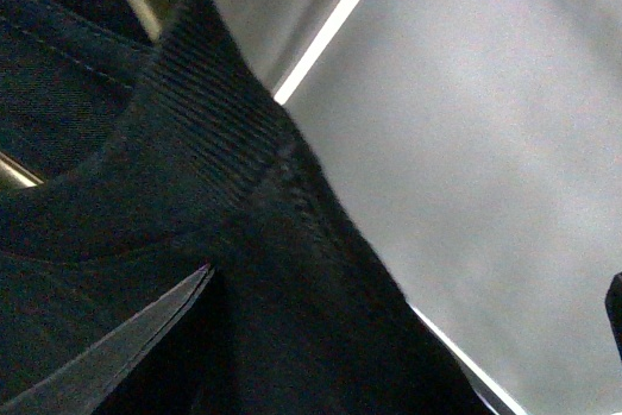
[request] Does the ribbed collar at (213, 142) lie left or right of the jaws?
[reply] left
